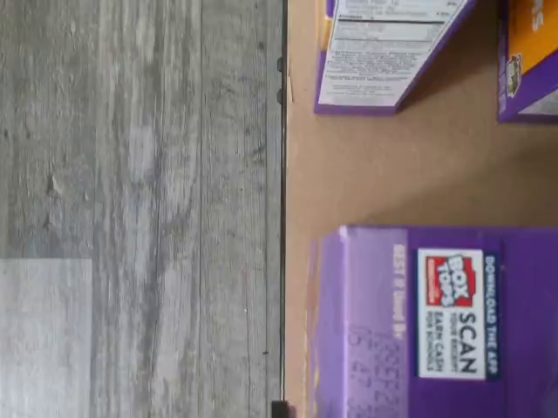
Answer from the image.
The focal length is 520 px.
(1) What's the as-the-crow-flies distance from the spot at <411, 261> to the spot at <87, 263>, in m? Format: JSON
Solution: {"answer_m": 0.317}
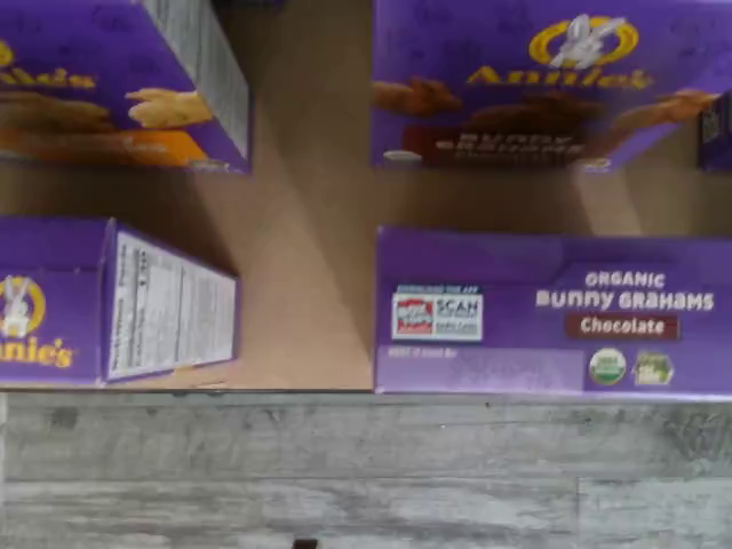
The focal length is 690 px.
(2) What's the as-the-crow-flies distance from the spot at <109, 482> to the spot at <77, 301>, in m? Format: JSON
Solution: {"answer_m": 0.300}
